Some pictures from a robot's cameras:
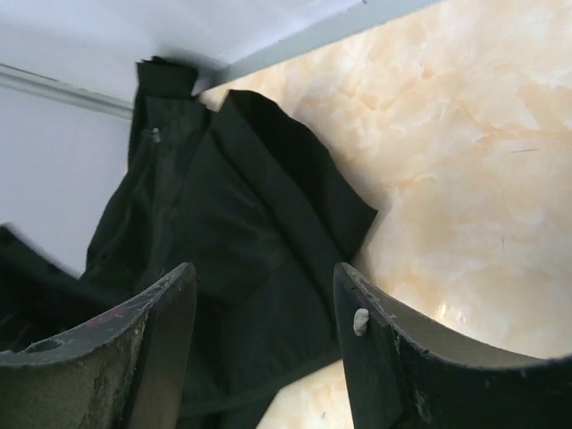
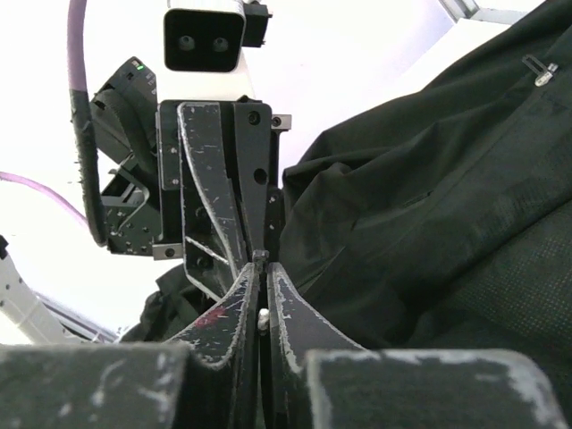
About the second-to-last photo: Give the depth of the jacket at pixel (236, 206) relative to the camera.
About 25.1 cm.
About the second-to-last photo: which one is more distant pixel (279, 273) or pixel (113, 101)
Pixel (113, 101).
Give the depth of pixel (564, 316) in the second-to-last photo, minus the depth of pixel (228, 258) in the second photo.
-4.6 cm.
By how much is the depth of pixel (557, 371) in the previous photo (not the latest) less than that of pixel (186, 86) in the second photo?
18.1 cm.
